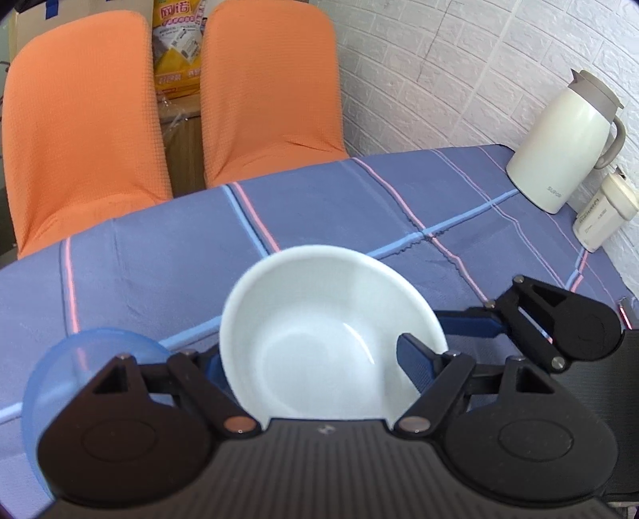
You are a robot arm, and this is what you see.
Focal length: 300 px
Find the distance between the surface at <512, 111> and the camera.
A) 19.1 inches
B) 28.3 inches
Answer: A)
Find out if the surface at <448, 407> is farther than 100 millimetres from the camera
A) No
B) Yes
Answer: A)
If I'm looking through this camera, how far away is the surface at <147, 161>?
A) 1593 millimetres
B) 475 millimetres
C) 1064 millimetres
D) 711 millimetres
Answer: B)
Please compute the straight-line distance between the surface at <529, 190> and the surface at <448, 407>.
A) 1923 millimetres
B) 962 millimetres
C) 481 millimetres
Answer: C)
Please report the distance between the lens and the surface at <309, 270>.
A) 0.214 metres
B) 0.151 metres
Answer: B)
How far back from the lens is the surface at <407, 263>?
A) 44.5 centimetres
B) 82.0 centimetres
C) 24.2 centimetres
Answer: C)
